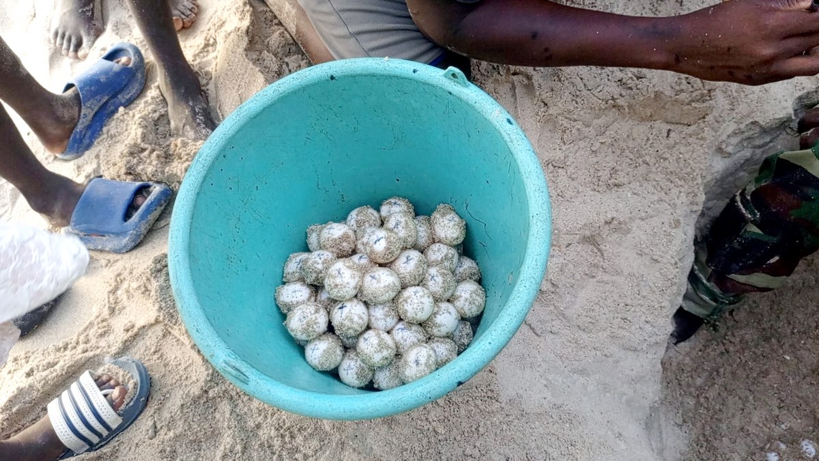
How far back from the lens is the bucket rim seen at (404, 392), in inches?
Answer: 22.8 inches.
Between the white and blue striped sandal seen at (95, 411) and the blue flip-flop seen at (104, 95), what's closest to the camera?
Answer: The white and blue striped sandal.
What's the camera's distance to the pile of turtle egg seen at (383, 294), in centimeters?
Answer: 71.3 centimeters.
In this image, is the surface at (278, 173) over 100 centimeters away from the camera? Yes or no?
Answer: No.
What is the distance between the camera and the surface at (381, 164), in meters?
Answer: 0.805 meters.
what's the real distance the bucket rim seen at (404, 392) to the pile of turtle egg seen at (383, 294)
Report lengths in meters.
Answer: 0.153 meters.
